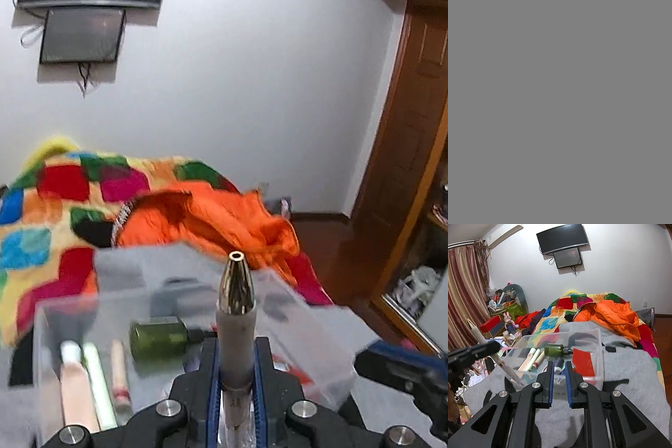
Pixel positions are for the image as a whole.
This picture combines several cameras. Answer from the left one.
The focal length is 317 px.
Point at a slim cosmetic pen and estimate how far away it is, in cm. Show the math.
Position in the image: (236, 327)
Opposite edges: (219, 354), (254, 354)
Size in pixels = 254 − 219 = 35 px
Real size ≈ 1.1 cm
Depth = focal length × real size ÷ size in pixels = 317 × 1.1 ÷ 35 = 10.0 cm
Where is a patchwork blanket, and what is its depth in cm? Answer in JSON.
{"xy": [32, 244], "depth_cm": 58.6}
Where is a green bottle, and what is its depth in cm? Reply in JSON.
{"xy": [159, 340], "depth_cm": 29.1}
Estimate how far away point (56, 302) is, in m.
0.262
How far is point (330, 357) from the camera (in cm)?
28.4
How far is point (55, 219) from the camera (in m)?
0.665
